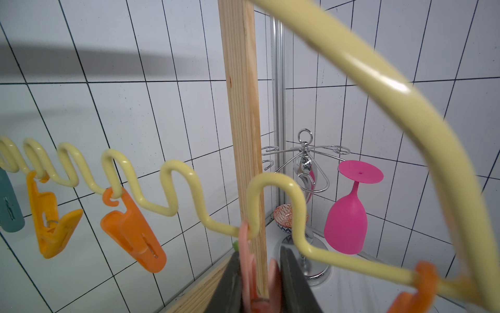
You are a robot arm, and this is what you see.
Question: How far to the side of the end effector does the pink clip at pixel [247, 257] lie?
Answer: 5 millimeters left.

